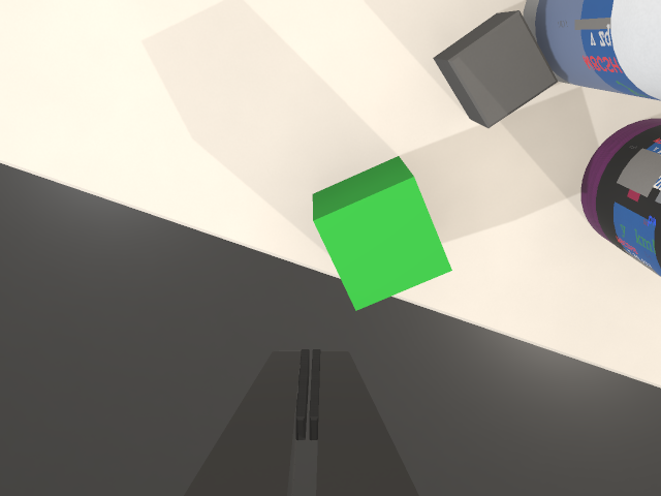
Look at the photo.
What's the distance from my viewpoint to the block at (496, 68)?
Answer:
21.7 centimeters
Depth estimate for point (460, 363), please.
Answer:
136.6 centimeters
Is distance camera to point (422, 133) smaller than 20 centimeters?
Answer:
no
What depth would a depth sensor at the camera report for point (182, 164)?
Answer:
25.5 centimeters
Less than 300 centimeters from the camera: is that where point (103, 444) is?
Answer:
yes
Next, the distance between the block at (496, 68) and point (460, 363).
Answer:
121.7 centimeters
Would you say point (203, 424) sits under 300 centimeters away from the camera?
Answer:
yes
